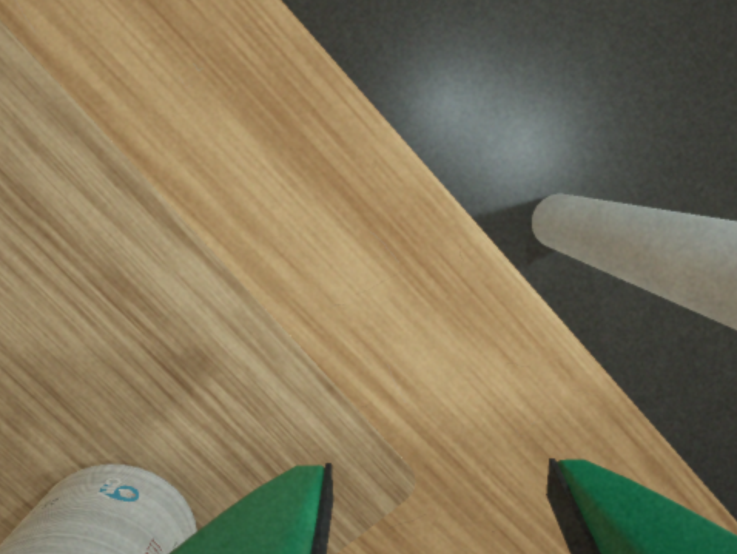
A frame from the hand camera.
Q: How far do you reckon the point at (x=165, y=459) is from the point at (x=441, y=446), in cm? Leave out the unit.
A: 11.8
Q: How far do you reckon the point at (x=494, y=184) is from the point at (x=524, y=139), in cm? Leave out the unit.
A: 8.5
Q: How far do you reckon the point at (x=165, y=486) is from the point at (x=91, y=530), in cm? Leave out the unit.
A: 4.0
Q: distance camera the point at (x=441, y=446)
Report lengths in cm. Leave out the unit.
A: 24.6
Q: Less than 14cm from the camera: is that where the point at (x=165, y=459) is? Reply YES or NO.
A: NO.
